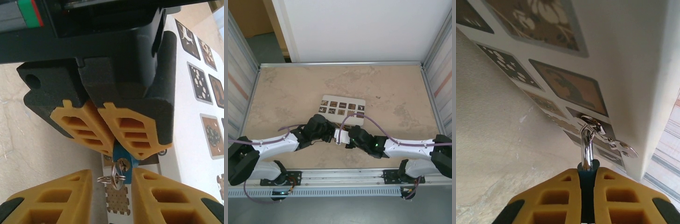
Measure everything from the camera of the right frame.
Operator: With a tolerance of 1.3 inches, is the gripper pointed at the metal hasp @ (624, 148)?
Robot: Yes
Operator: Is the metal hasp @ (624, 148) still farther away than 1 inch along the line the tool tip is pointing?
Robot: No
